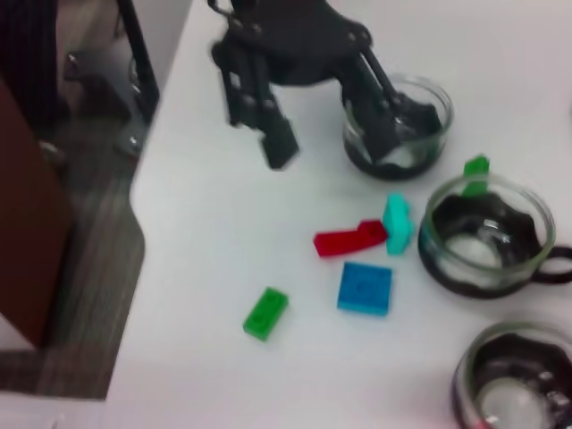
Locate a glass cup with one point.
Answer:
(398,125)

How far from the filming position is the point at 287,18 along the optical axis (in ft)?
1.07

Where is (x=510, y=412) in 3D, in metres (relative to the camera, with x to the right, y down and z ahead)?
(0.125, 0.112, 0.312)

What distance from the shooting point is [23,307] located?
1061mm

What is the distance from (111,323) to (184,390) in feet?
2.92

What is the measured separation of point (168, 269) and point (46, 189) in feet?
3.05

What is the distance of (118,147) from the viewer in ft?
4.57

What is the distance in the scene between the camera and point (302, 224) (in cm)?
39.6

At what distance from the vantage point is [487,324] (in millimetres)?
345

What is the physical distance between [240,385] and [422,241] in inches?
5.80

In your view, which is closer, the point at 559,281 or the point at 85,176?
the point at 559,281

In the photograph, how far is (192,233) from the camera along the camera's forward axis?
1.293 feet

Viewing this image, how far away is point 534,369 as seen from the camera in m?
0.32

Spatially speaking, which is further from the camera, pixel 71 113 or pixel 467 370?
pixel 71 113

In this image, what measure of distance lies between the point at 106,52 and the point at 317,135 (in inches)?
51.07

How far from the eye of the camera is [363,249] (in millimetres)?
379

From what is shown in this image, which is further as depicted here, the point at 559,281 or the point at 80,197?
the point at 80,197

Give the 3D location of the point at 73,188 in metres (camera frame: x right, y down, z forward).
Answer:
(-0.548, -0.070, 1.373)
